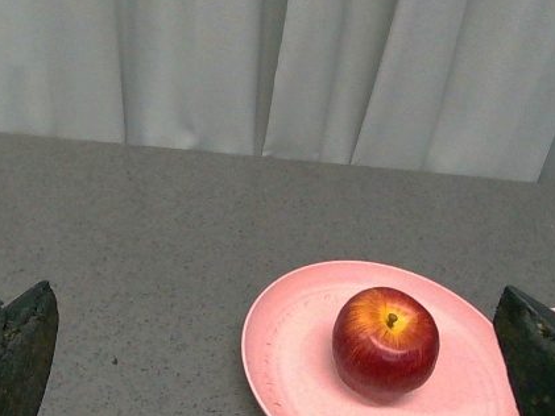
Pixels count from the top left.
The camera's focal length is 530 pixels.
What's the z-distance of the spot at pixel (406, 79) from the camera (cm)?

About 69.3cm

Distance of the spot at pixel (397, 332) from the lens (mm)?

About 399mm

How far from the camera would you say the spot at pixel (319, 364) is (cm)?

About 44.7cm

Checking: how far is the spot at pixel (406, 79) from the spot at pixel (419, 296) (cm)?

About 30.6cm

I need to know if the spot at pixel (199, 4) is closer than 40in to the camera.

Yes

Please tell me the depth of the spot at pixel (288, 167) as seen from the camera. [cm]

About 74.3cm

